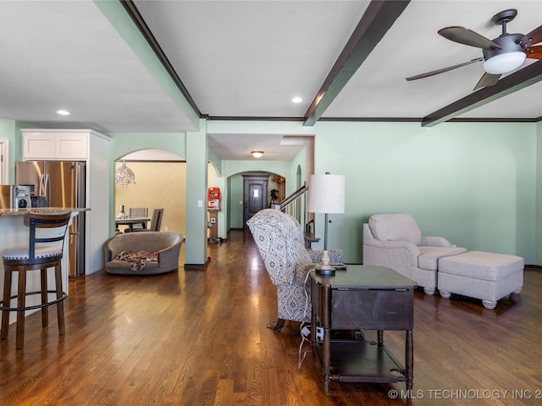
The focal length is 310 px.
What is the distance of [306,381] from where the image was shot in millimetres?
2065

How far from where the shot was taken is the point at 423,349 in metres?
2.55

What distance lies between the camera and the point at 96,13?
1.94 metres

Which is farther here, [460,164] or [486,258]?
[460,164]

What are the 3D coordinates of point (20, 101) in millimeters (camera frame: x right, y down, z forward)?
(-3068, -1243, 3665)

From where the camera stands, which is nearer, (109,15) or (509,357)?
(109,15)

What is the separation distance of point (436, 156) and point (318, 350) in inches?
181

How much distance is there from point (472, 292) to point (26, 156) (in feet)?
21.2

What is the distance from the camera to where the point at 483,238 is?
5.61 meters

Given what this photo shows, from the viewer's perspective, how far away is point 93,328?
110 inches

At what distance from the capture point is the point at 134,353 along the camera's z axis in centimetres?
236

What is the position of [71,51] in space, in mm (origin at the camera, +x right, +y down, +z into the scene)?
(-1605, -1212, 2419)

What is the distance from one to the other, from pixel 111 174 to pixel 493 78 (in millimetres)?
5606

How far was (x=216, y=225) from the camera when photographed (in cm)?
879

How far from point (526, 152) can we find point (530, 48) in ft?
13.6

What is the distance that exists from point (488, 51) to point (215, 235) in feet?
24.8

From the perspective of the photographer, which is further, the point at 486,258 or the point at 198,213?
the point at 198,213

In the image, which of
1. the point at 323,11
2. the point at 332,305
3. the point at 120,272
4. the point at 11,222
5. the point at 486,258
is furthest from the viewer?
the point at 120,272

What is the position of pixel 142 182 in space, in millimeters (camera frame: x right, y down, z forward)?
(-3972, -633, 9410)

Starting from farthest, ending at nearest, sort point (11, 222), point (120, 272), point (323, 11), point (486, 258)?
1. point (120, 272)
2. point (486, 258)
3. point (11, 222)
4. point (323, 11)

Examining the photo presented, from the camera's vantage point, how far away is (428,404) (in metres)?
1.88

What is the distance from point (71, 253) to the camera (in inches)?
181

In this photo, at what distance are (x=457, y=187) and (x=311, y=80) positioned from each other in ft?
11.7
